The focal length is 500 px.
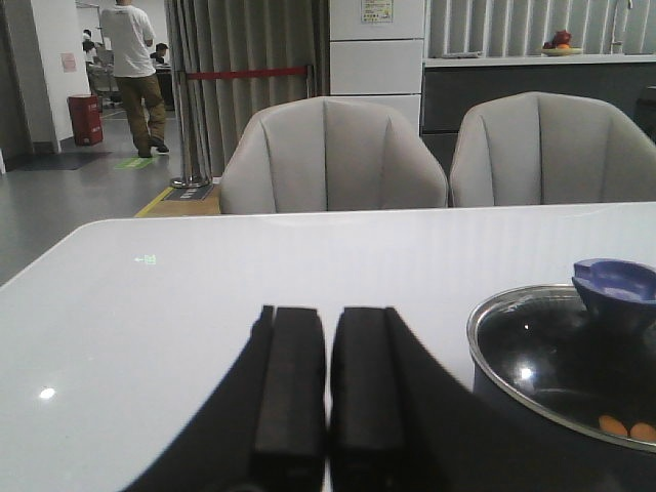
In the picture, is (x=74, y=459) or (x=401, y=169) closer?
(x=74, y=459)

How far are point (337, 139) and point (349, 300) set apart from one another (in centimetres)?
64.5

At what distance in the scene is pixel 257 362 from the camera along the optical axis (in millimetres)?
92

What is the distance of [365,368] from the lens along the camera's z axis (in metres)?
0.09

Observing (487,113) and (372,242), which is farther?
(487,113)

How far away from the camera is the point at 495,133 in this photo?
1.15m

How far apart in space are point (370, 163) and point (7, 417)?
866 mm

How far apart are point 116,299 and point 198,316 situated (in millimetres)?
110

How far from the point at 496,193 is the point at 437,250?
51.0cm

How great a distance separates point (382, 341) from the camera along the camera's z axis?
0.335ft

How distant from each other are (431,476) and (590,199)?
4.015 ft

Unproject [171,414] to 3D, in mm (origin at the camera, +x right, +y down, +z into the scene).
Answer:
(-124, 152, 401)

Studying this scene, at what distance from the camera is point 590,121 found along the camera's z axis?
1140 mm

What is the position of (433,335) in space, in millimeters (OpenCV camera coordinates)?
(104, 112, 501)

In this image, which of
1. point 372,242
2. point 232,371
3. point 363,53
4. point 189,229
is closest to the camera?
point 232,371

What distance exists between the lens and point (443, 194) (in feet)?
3.49

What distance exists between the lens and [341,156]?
1154mm

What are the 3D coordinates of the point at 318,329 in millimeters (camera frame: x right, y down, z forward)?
(-2, 22, 104)

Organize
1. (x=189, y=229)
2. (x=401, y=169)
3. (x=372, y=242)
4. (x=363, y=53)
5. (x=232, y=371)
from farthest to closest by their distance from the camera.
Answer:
1. (x=363, y=53)
2. (x=401, y=169)
3. (x=189, y=229)
4. (x=372, y=242)
5. (x=232, y=371)

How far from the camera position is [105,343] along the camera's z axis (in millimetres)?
499

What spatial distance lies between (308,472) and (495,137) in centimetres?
116.6

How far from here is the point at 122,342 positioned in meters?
0.50
